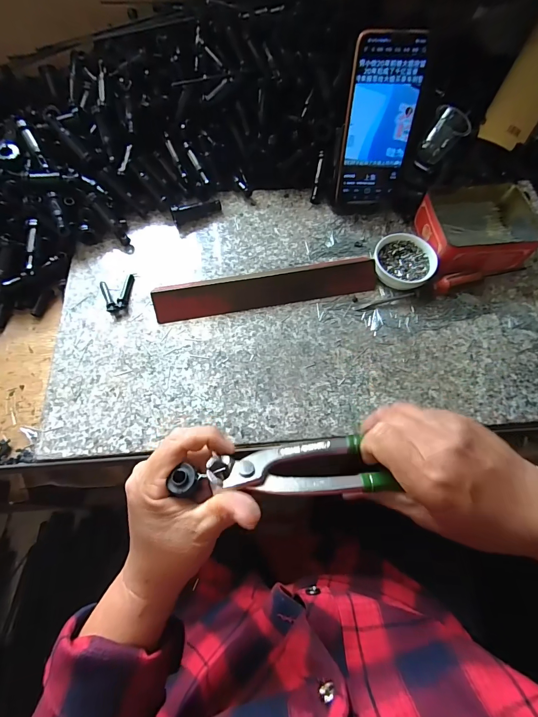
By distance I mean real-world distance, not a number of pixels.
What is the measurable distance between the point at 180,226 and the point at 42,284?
18.7 cm

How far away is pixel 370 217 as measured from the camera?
477 millimetres

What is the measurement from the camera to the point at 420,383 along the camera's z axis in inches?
14.65

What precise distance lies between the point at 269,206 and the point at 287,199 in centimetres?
2.9

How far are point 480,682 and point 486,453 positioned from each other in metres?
0.124

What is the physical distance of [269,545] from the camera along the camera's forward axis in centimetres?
45.5

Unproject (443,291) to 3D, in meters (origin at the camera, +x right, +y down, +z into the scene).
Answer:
(0.207, -0.079, 0.407)

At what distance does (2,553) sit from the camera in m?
1.014

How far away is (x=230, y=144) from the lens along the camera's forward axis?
0.485m

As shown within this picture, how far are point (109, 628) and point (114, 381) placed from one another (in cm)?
21.5

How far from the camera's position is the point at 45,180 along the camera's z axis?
0.427 m

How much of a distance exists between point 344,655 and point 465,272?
15.62 inches

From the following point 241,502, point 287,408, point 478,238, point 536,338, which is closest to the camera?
point 241,502

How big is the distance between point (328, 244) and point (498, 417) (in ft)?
0.919

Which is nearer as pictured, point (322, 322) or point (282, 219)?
point (322, 322)

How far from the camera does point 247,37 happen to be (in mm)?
457

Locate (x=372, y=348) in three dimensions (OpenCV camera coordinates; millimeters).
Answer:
(117, -12, 389)

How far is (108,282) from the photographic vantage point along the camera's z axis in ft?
1.373

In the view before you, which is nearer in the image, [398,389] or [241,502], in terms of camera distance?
[241,502]

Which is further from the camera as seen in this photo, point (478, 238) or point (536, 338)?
point (478, 238)

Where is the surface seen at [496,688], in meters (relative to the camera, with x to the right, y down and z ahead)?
(0.122, 0.177, 0.185)

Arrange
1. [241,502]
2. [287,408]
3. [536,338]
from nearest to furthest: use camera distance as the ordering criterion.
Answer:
[241,502]
[287,408]
[536,338]

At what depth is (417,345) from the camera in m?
0.392
